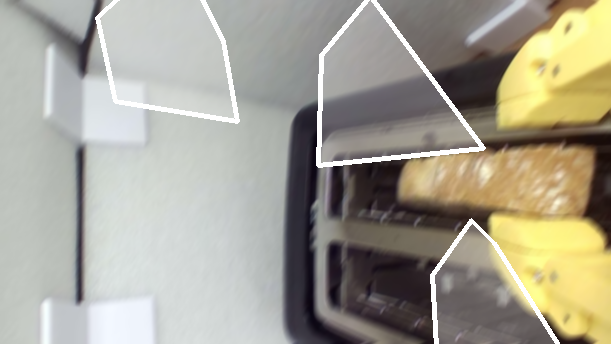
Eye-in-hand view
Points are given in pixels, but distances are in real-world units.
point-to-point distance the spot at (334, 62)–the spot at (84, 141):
0.309 metres
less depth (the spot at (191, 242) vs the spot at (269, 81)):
The spot at (191, 242)
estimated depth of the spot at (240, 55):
0.465 metres
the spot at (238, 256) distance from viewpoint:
0.455 metres
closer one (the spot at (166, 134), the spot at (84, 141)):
The spot at (84, 141)
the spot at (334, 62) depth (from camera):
0.514 metres
